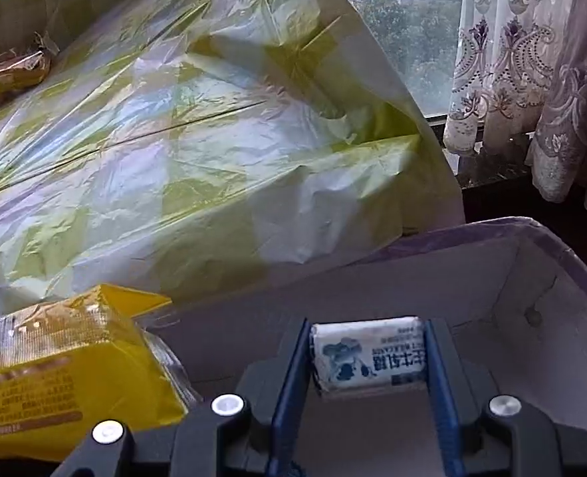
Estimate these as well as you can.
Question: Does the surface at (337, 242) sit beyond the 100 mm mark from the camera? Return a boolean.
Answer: true

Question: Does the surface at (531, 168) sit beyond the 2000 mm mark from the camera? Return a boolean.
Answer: false

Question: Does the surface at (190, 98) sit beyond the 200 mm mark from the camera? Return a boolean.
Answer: true

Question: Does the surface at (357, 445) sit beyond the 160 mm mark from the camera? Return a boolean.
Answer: true

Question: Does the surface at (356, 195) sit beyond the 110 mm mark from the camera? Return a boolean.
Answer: true

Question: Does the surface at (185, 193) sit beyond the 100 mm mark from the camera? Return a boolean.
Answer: true

